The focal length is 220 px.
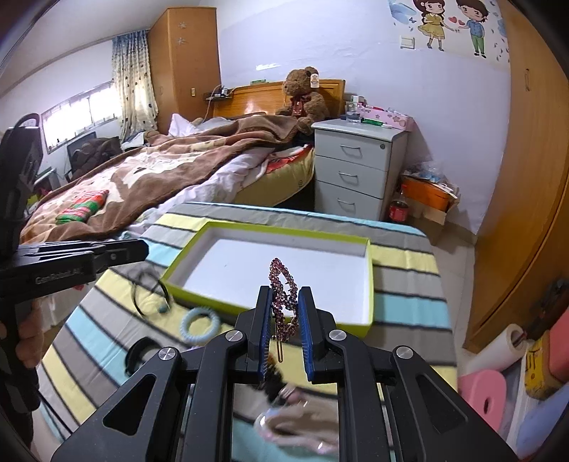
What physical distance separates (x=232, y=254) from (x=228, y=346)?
0.950 ft

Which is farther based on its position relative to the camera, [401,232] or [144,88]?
[144,88]

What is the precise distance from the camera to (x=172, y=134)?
1.722 metres

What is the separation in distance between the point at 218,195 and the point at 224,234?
0.394 metres

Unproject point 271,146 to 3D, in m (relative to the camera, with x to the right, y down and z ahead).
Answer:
(-0.056, -0.452, 1.004)

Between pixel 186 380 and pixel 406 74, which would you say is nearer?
pixel 186 380

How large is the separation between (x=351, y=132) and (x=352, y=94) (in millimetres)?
566

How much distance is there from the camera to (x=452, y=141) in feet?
2.873

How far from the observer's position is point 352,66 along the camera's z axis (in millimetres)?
1032

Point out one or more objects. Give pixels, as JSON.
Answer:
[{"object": "light blue coil tie", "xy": [200, 323]}, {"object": "dark necklace", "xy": [149, 291]}, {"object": "pink rhinestone hair clip", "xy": [283, 295]}]

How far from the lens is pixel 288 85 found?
3.385 feet

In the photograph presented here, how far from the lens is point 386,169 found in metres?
0.854

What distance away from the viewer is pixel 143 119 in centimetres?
198.1

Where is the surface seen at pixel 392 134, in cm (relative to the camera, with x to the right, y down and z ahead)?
(49.5, -47.0, 81.8)

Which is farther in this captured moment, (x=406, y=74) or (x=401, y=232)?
(x=406, y=74)

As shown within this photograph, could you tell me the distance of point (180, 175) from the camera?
854 mm

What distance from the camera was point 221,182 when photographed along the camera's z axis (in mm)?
741

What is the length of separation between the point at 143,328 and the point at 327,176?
1033 millimetres
